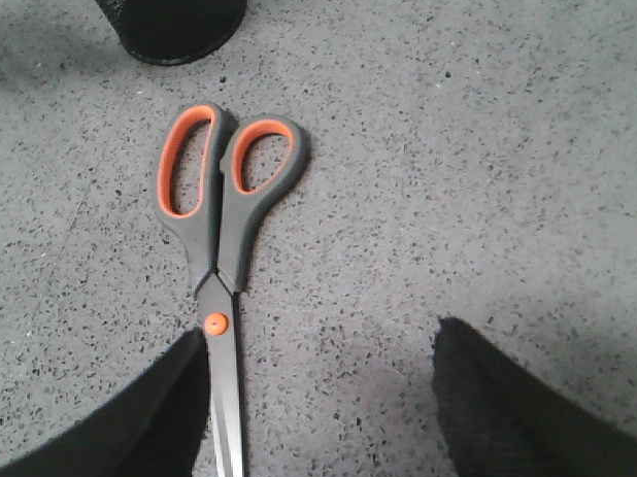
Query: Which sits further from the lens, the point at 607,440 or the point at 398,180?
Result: The point at 398,180.
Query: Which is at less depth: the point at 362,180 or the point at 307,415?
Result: The point at 307,415.
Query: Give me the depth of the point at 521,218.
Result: 22.4cm.
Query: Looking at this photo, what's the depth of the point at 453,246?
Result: 22.5cm.
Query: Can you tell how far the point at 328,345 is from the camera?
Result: 21.7cm.
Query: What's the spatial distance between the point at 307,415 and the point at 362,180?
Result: 11.1cm.
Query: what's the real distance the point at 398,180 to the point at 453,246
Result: 4.2cm.
